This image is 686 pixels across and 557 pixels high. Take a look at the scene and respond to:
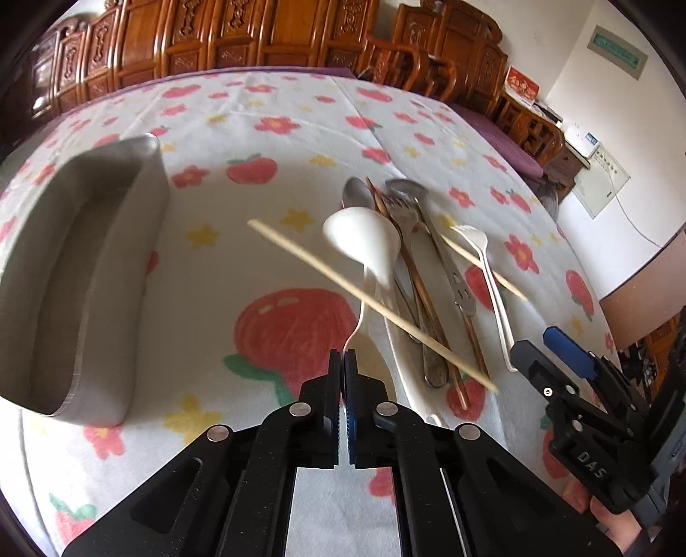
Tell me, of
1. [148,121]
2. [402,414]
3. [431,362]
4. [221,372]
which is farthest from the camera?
[148,121]

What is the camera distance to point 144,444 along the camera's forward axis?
95mm

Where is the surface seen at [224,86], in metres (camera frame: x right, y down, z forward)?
(-0.214, -0.369, 0.331)

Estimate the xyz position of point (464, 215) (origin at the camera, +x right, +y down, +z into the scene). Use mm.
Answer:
(133, -83, 256)

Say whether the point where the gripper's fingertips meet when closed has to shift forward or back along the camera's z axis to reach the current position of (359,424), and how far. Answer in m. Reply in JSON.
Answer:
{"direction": "back", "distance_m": 0.056}

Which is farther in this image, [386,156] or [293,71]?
[293,71]

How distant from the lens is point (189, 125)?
0.803 ft

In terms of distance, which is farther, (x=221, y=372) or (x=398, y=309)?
(x=398, y=309)

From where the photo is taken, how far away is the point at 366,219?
0.557 feet

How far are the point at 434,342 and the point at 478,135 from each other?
55.2cm

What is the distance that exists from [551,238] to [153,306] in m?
0.481

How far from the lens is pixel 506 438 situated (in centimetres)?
14.2

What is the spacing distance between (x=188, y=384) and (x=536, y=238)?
0.407m

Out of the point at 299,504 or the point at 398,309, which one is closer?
the point at 299,504

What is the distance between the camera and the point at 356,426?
0.243 ft

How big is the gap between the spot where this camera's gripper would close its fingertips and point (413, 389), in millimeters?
50

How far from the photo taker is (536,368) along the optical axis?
12.0cm

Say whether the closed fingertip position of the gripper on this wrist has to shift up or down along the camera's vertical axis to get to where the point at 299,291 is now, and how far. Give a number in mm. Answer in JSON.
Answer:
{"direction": "up", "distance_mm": 35}

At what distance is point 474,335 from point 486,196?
22.4cm

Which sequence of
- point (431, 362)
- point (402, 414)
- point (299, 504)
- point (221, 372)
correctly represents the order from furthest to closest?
point (431, 362) → point (221, 372) → point (299, 504) → point (402, 414)

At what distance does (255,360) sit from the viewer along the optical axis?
138mm

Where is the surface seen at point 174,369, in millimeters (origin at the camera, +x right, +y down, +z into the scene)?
(-94, 44, 122)

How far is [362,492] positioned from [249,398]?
0.081 meters

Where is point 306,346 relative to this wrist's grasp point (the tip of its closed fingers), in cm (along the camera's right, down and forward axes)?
(-2.1, -0.3, 1.8)

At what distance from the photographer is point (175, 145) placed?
0.219m

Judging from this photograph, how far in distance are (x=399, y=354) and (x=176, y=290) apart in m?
0.146

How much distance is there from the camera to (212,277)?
156 mm
